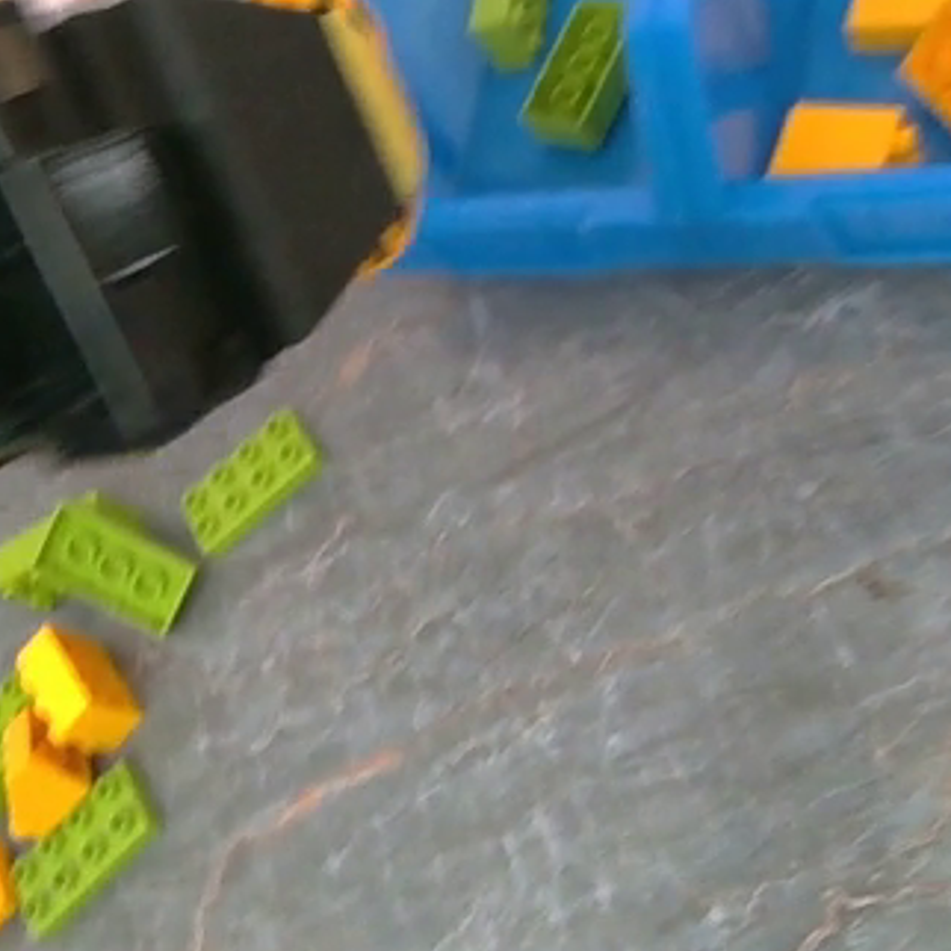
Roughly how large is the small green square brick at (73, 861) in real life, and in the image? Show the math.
Real span ≈ 6.6 cm
Opposite edges: (21, 914), (140, 795)
Span in pixels = √((140 - 21)² + (914 - 795)²) = 168 px
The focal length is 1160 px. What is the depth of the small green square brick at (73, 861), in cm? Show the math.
Distance = focal length · real span / span in pixels = 1160 · 6.6 / 168 = 45.6 cm
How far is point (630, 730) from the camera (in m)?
0.37
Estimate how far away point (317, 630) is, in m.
0.45
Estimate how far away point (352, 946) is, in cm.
38.6
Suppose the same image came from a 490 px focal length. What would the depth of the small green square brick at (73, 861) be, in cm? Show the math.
Distance = focal length · real span / span in pixels = 490 · 6.6 / 168 = 19.2 cm
